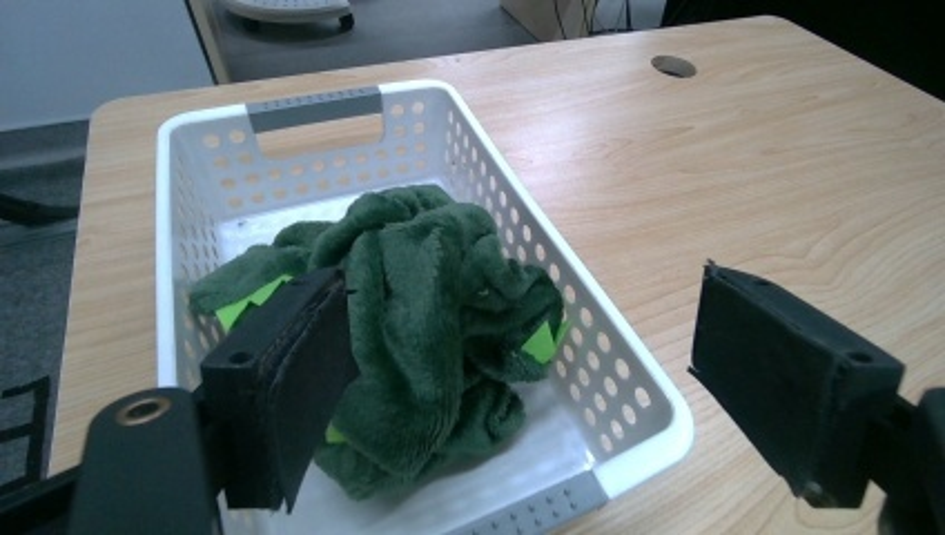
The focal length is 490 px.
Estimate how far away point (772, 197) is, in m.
0.383
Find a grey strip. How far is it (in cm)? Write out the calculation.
Location: (326, 105)
Opposite edges: (250, 119), (379, 97)
Span in the image = sqrt((379 - 250)^2 + (119 - 97)^2) = 131 px
Actual span: about 7.7 cm
Depth = focal length * actual span / span in the image = 490 * 7.7 / 131 = 28.8 cm
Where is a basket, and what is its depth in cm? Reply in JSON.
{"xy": [605, 433], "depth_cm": 22.3}
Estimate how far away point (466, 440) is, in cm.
21.3
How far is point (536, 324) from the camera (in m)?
0.217
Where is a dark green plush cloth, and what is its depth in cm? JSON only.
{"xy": [451, 306], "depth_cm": 16.7}
